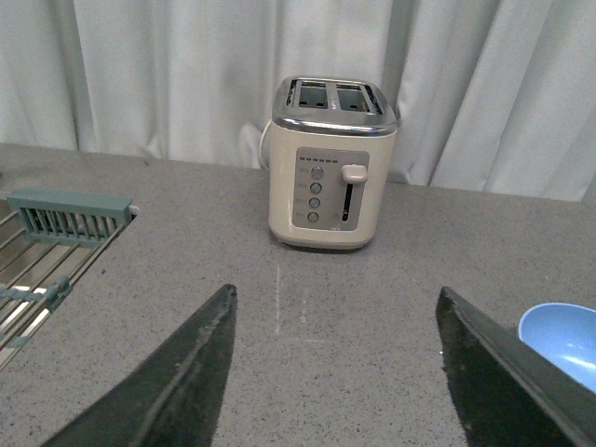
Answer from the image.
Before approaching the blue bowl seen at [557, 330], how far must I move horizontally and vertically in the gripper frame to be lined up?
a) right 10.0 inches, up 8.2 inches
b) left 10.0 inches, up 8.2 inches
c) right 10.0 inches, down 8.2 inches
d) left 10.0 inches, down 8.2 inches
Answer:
c
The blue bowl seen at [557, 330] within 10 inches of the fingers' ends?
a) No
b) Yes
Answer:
a
